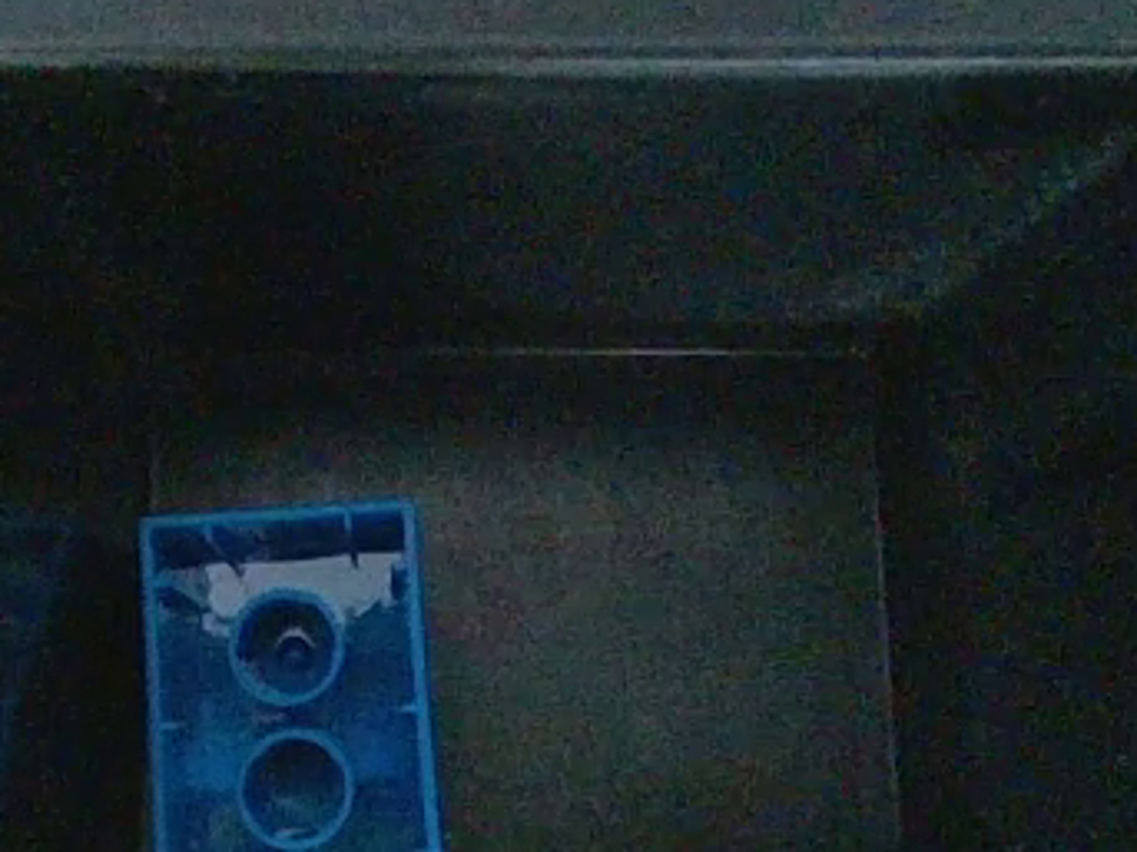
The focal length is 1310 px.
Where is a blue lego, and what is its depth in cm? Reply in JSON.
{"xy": [293, 754], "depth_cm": 14.6}
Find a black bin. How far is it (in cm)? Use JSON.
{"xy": [853, 363], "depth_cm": 17.7}
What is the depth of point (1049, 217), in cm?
13.0
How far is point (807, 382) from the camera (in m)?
0.177
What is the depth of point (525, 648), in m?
0.171
